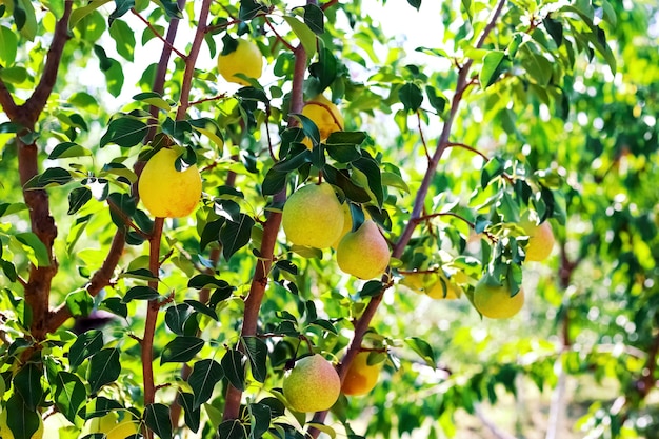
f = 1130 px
Input: Would the green leaf seen at (70, 395) make it through a 0.02 m-wide passage?
Output: no
Input: Would the yellow pear seen at (168, 186) make it through a 0.16 m-wide passage?
Output: yes
Input: Would the green pear seen at (313, 216) make it through a 0.1 m-wide passage?
Output: yes
Input: Guess the length of the green leaf seen at (70, 395). I need it in m.
Output: 0.07
